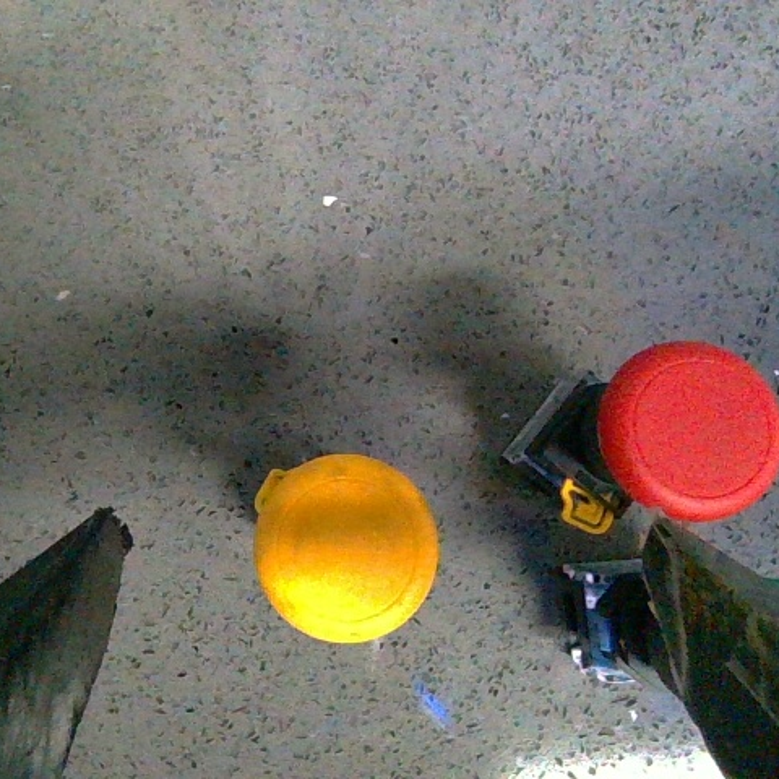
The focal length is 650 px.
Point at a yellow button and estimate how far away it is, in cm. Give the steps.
Position in the image: (348, 547)
Edge pixels: (346, 455), (346, 641)
Size in the image = 641 - 455 = 186 px
Physical size: about 3.8 cm
Distance = focal length * physical size / size in the image = 650 * 3.8 / 186 = 13.3 cm
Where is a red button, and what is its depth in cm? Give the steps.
Position in the image: (690, 421)
Edge pixels: (691, 343), (691, 520)
Size in the image = 520 - 343 = 177 px
Physical size: about 3.8 cm
Distance = focal length * physical size / size in the image = 650 * 3.8 / 177 = 14.0 cm
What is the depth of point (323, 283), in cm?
22.2
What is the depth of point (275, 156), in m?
0.23
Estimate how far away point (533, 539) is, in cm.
20.6
